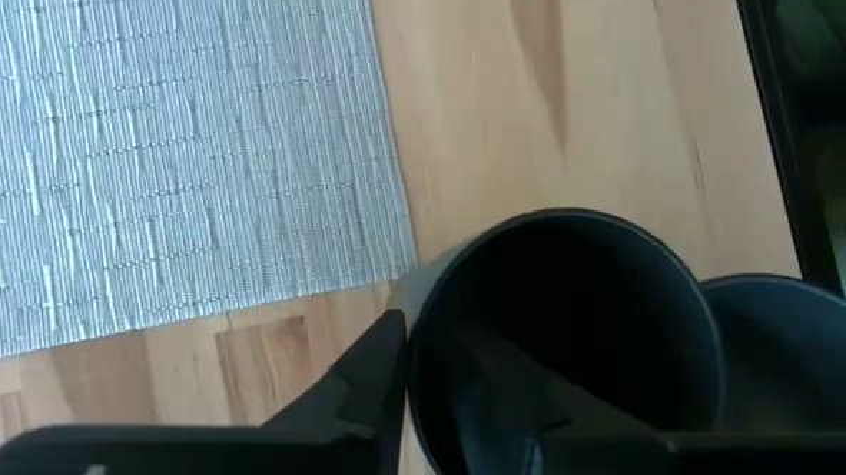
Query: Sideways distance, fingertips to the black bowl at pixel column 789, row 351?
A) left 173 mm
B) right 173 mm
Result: B) right 173 mm
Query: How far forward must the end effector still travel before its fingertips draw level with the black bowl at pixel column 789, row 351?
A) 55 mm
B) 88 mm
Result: B) 88 mm
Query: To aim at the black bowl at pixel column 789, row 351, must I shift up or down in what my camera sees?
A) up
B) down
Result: B) down
